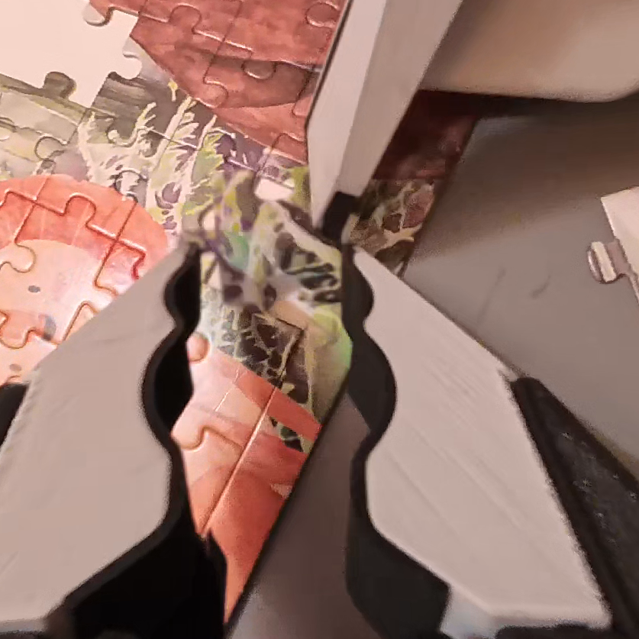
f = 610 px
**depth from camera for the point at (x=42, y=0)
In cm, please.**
20.0 cm

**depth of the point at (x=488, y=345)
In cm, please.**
15.3 cm

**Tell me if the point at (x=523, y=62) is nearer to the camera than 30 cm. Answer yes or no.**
yes

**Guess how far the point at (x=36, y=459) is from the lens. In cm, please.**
7.8 cm

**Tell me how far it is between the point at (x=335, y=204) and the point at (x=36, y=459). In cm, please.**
8.7 cm

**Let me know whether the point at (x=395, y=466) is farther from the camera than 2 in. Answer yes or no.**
yes

